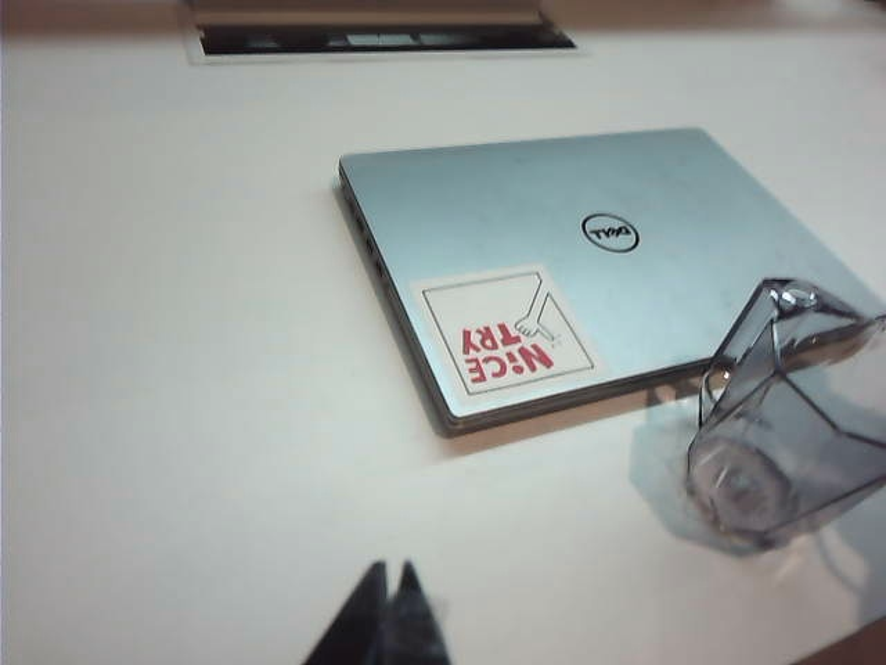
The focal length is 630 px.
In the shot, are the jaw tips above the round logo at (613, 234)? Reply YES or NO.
NO
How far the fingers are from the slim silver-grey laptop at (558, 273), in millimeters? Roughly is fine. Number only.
318
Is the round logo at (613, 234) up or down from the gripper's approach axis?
down
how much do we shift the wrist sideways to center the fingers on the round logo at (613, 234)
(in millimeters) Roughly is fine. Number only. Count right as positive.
115
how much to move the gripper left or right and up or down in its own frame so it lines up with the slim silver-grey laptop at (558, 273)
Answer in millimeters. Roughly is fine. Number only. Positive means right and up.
72, -78
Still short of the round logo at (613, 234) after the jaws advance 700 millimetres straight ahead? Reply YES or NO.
NO
